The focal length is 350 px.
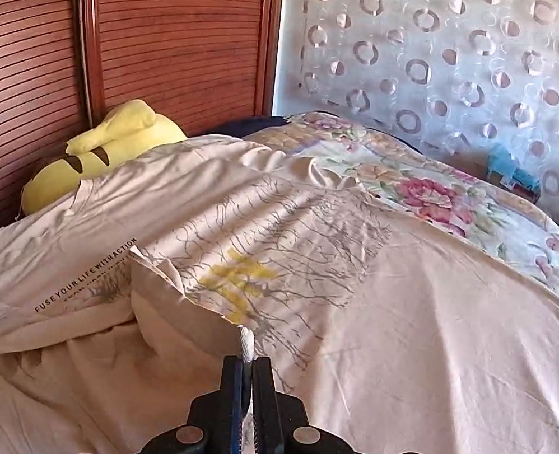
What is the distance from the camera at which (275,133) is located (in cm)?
107.3

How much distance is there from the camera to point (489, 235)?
0.881m

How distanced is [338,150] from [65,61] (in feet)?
2.755

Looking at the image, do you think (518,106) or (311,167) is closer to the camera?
(311,167)

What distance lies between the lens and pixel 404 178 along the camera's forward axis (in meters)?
1.081

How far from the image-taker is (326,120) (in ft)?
4.395

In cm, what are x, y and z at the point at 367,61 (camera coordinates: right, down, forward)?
(51.6, -96.7, 181.8)

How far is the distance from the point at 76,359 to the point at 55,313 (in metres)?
0.048

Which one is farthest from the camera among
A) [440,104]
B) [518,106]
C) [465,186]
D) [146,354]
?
[440,104]

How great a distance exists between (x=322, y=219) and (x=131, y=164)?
0.736ft

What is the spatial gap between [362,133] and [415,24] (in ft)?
2.972

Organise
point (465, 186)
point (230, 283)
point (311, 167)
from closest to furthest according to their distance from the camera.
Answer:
point (230, 283), point (311, 167), point (465, 186)

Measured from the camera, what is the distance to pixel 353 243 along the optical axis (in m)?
0.310

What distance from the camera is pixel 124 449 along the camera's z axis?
13.4cm

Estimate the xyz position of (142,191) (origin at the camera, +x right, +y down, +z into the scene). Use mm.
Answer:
(-138, -39, 338)

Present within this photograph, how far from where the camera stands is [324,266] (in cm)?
28.0

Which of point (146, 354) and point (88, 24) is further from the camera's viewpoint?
point (88, 24)

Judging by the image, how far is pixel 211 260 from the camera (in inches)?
10.51

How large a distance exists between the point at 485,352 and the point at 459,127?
182.3cm

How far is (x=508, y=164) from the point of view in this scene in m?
1.546

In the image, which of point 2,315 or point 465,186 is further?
point 465,186

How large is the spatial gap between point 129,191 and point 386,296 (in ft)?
0.881

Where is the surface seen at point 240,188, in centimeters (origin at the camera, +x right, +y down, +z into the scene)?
(-3.9, -4.0, 35.4)
